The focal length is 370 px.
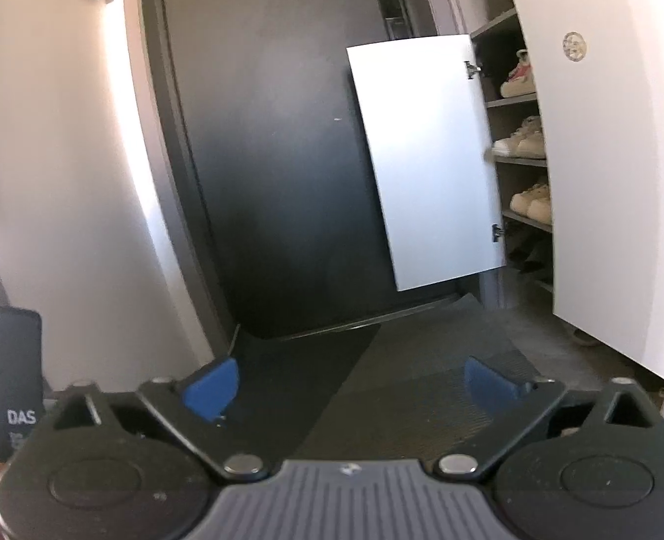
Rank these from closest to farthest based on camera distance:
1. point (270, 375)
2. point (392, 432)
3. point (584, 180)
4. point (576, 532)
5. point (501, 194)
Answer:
point (576, 532), point (584, 180), point (392, 432), point (501, 194), point (270, 375)

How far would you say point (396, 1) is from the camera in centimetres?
104.6

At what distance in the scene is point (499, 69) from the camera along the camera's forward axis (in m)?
0.906

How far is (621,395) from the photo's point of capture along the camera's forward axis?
0.066 metres

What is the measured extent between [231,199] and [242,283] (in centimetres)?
31.4

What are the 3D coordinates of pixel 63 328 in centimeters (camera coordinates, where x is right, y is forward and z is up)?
(-58.6, 63.9, -12.0)

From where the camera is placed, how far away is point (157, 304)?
42.52 inches

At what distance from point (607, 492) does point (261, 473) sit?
0.059 m

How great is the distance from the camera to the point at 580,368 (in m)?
0.816

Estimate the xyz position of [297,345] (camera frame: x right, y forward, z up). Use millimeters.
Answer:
(-138, 1419, -294)

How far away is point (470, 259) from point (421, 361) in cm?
35.6

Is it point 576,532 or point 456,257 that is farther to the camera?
point 456,257

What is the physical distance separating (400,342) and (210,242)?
2.545 ft

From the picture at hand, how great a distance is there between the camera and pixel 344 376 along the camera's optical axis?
113.9cm

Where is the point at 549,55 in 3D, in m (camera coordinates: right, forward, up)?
(0.413, 0.534, 0.423)

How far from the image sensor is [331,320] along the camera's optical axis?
54.53 inches

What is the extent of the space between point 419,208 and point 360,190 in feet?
0.839

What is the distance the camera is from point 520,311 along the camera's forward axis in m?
1.154

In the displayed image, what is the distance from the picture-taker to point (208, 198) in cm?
128.4

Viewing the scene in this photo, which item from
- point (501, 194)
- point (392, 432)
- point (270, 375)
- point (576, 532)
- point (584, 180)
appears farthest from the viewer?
point (270, 375)

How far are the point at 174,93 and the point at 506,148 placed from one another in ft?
3.783

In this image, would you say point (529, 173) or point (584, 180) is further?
point (529, 173)

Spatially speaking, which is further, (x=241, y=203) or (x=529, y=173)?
(x=241, y=203)
